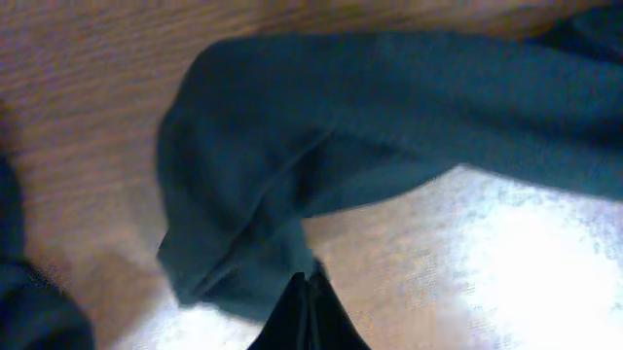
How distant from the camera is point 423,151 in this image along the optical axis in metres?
0.13

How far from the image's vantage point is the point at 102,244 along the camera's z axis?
0.480 ft

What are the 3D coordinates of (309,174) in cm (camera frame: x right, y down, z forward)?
(-0.1, 0.0, 13.5)

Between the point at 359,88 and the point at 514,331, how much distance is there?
0.492ft

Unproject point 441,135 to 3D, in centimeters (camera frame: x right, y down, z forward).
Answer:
(5.2, -1.6, 12.8)

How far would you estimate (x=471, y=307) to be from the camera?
0.16 metres

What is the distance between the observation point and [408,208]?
0.14m

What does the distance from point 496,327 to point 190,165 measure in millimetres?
172

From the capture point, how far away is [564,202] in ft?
0.47

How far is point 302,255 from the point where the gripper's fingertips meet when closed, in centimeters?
5.1

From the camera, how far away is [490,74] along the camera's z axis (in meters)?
0.12

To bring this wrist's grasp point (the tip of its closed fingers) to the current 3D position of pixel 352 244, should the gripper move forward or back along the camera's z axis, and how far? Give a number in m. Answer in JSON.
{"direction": "forward", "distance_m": 0.053}

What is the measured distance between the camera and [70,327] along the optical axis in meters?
0.15

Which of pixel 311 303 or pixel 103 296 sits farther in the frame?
pixel 103 296

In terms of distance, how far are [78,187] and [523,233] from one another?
8.02 inches

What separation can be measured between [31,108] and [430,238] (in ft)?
0.59

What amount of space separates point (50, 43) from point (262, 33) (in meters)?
0.08

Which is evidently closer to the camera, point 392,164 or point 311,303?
point 311,303

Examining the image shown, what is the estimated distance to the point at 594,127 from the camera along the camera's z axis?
126mm

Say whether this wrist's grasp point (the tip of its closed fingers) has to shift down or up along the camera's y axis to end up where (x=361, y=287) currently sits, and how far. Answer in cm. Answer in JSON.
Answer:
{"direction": "down", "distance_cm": 2.1}

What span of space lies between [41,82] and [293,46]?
0.10m

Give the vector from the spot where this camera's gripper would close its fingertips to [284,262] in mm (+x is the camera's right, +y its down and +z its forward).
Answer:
(-12, 6, 51)

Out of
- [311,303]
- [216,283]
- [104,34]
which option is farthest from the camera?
[216,283]

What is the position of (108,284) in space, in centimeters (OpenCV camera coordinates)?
(-9.9, 5.3, 15.2)

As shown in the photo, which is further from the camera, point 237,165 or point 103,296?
point 103,296

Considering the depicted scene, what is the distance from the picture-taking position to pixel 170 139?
132 millimetres

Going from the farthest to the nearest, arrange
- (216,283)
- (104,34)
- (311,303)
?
(216,283) → (104,34) → (311,303)
